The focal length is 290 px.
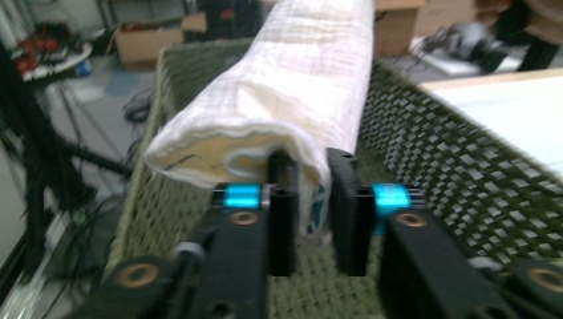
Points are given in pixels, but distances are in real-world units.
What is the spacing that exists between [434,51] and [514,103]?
233.6cm

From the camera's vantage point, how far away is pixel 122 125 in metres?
1.731

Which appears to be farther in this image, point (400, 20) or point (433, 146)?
point (400, 20)

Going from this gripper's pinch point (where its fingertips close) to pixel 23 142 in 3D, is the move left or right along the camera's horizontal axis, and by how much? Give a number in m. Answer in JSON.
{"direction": "left", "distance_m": 0.869}

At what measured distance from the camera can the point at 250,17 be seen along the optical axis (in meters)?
2.435

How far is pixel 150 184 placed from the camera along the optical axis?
0.706 ft

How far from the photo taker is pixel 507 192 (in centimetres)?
20.3

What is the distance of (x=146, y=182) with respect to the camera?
0.676 ft

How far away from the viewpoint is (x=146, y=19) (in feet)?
9.121

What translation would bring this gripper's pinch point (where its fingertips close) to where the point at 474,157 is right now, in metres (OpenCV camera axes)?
(0.143, -0.007, 0.113)

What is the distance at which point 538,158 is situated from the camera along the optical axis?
0.387 metres

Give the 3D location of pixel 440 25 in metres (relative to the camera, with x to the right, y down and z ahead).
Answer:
(1.532, -1.270, 2.735)

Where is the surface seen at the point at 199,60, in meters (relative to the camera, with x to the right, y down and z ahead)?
(-0.111, -0.135, 0.395)

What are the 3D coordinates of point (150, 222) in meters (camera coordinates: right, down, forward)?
(-0.093, 0.046, 0.205)

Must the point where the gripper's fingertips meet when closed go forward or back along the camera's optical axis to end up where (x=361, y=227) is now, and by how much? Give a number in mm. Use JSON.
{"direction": "back", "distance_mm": 37}

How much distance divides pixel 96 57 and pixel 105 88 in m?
0.715

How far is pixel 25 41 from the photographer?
2149 millimetres

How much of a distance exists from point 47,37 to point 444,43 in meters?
3.242

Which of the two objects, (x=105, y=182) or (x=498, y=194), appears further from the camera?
(x=105, y=182)

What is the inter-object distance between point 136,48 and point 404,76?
2495 mm

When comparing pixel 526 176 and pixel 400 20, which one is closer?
pixel 526 176

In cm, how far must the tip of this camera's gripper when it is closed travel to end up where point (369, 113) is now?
27.6

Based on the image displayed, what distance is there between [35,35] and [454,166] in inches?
124.22

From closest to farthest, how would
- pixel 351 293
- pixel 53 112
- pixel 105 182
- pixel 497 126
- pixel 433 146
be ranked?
pixel 351 293
pixel 433 146
pixel 497 126
pixel 105 182
pixel 53 112

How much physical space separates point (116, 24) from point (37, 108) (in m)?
2.201

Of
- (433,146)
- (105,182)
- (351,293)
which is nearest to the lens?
(351,293)

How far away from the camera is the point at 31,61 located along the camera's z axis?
6.927 ft
